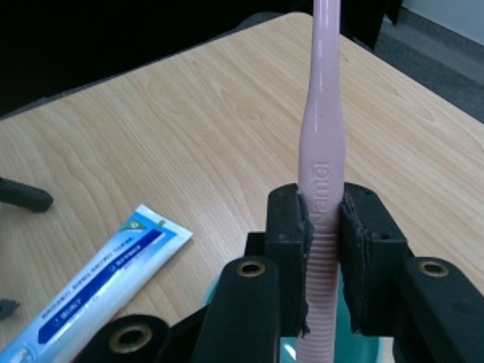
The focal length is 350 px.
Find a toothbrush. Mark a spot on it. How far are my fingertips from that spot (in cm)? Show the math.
Where the fingertips would meet: at (316, 219), depth ≈ 11.2 cm
Toothbrush: at (320, 161), depth ≈ 9.3 cm
Forward = object depth - fingertip depth = 9.3 - 11.2 = -1.9 cm
Right of the fingertips ≈ 0.0 cm
Down from the fingertips ≈ -1.7 cm
Total distance = sqrt(forward^2 + right^2 + down^2) = sqrt((-1.9)^2 + 0.0^2 + (-1.7)^2) = 2.5 cm
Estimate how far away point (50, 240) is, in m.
0.30
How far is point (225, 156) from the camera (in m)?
0.36
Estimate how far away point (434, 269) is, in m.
0.07
